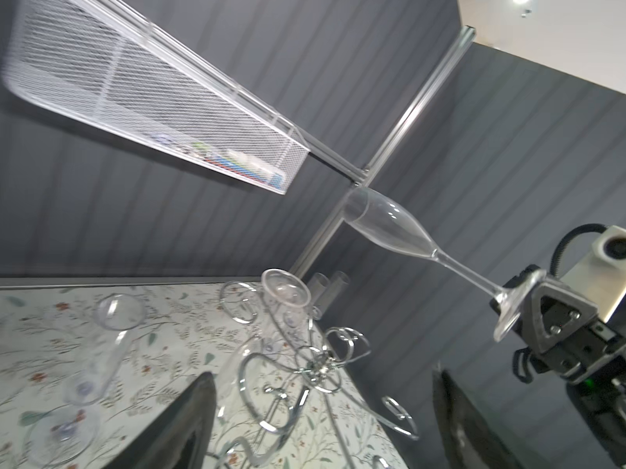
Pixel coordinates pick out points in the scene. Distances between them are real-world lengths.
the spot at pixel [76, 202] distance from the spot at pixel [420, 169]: 822 mm.
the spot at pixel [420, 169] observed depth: 797 mm.
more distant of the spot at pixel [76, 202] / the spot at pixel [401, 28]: The spot at pixel [401, 28].
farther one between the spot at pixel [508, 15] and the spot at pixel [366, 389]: The spot at pixel [366, 389].
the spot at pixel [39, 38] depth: 264 mm.
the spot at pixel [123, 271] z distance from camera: 629 mm.
